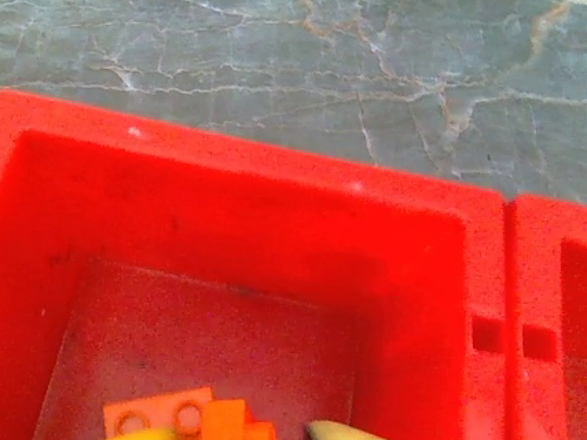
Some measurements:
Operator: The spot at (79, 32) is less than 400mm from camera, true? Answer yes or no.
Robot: yes
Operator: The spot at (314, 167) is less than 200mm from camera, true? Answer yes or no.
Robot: yes
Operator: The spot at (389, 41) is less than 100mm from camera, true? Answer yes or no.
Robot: no
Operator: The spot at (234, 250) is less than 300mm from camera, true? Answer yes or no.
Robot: yes
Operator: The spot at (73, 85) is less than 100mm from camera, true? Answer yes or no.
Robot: no
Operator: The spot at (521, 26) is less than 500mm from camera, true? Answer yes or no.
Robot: yes
